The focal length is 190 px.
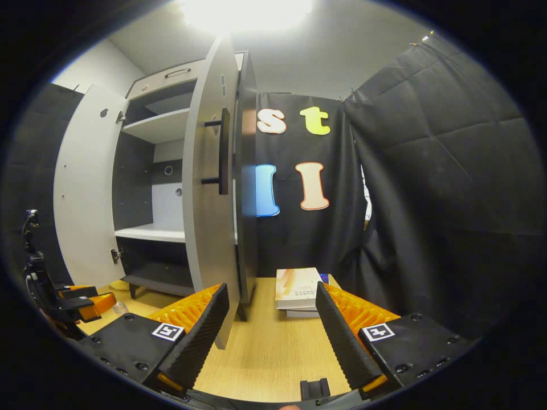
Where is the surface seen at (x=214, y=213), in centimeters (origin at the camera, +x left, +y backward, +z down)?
(9.8, -29.0, 1.5)

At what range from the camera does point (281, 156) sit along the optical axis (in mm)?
951

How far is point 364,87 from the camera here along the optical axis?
785 millimetres

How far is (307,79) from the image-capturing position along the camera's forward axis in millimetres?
1088

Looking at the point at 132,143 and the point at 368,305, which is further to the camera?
the point at 132,143

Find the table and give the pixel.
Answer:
[272,353]

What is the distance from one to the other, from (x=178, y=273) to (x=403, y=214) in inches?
39.23

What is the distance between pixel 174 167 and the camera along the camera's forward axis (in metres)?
0.738

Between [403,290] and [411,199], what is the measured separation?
18.49 inches

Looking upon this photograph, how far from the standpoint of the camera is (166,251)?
2.311ft

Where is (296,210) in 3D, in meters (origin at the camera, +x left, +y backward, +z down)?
(-0.115, -0.922, 0.035)

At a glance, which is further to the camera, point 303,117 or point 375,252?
point 303,117

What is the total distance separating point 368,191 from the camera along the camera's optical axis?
0.939 meters

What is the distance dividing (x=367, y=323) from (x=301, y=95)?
4.566 ft

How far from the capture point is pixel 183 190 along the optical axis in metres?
0.208

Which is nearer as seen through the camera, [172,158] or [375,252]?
[172,158]

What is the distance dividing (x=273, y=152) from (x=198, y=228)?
81.2 cm

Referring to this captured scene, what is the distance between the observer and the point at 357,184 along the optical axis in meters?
0.968
